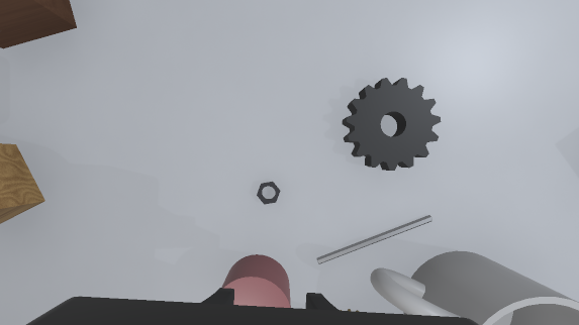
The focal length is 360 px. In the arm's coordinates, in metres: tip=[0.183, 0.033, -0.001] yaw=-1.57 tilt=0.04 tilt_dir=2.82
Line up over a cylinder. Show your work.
Cylinder: at (259, 283)
Going straight down, the gripper lands at: (273, 254)
Error right in the image ≈ -0.006 m
Error up in the image ≈ -0.004 m
Image right, in the arm's axes = (cos(yaw), sin(yaw)) = (cos(-1.57), sin(-1.57)) = (0.001, -1.000)
Image up, in the arm's axes = (-sin(yaw), cos(yaw)) = (1.000, 0.001)
Move = error right * image right + error up * image up = -0.006 * (0.001, -1.000) + (-0.004) * (1.000, 0.001) = (-0.004, 0.006) m
Goal = tip + move = (0.183, 0.033) + (-0.004, 0.006) = (0.179, 0.039) m
Length of the move = sqrt((-0.004)^2 + 0.006^2) = 0.007 m
Lined up already (within 0.02 m)? 0.007 < 0.02, so yes
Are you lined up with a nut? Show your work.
Nut: at (268, 200)
Going straight down, the gripper lands at: (273, 254)
Error right in the image ≈ -0.005 m
Error up in the image ≈ 0.035 m
Image right, in the arm's axes = (cos(yaw), sin(yaw)) = (cos(-1.57), sin(-1.57)) = (0.001, -1.000)
Image up, in the arm's axes = (-sin(yaw), cos(yaw)) = (1.000, 0.001)
Move = error right * image right + error up * image up = -0.005 * (0.001, -1.000) + 0.035 * (1.000, 0.001) = (0.035, 0.005) m
Goal = tip + move = (0.183, 0.033) + (0.035, 0.005) = (0.218, 0.038) m
Length of the move = sqrt(0.035^2 + 0.005^2) = 0.035 m
Lined up (within 0.02 m)? 0.035 >= 0.02, so no
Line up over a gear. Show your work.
Gear: at (405, 117)
Going straight down, the gripper lands at: (273, 254)
Error right in the image ≈ 0.072 m
Error up in the image ≈ 0.088 m
Image right, in the arm's axes = (cos(yaw), sin(yaw)) = (cos(-1.57), sin(-1.57)) = (0.001, -1.000)
Image up, in the arm's axes = (-sin(yaw), cos(yaw)) = (1.000, 0.001)
Move = error right * image right + error up * image up = 0.072 * (0.001, -1.000) + 0.088 * (1.000, 0.001) = (0.088, -0.072) m
Goal = tip + move = (0.183, 0.033) + (0.088, -0.072) = (0.271, -0.039) m
Length of the move = sqrt(0.088^2 + (-0.072)^2) = 0.114 m
Lined up already (within 0.02 m)? 0.114 >= 0.02, so no
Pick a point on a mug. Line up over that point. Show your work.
Mug: at (494, 297)
Going straight down, the gripper lands at: (273, 254)
Error right in the image ≈ 0.100 m
Error up in the image ≈ 0.004 m
Image right, in the arm's axes = (cos(yaw), sin(yaw)) = (cos(-1.57), sin(-1.57)) = (0.001, -1.000)
Image up, in the arm's axes = (-sin(yaw), cos(yaw)) = (1.000, 0.001)
Move = error right * image right + error up * image up = 0.100 * (0.001, -1.000) + 0.004 * (1.000, 0.001) = (0.004, -0.100) m
Goal = tip + move = (0.183, 0.033) + (0.004, -0.100) = (0.187, -0.067) m
Length of the move = sqrt(0.004^2 + (-0.100)^2) = 0.100 m
Lined up already (within 0.02 m)? 0.100 >= 0.02, so no
